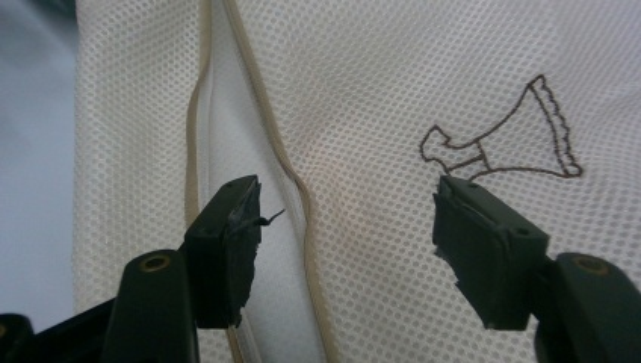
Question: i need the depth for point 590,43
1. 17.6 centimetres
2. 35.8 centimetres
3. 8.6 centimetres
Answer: 1

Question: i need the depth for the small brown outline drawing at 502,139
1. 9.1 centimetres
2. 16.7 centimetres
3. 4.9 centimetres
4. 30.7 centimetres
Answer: 2

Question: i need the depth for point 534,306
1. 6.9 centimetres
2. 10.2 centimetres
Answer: 1

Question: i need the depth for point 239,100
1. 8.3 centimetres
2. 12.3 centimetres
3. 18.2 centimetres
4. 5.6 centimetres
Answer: 3

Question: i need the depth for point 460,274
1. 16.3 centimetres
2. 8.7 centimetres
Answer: 2

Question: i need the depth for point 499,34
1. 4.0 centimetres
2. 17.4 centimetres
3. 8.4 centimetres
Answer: 2

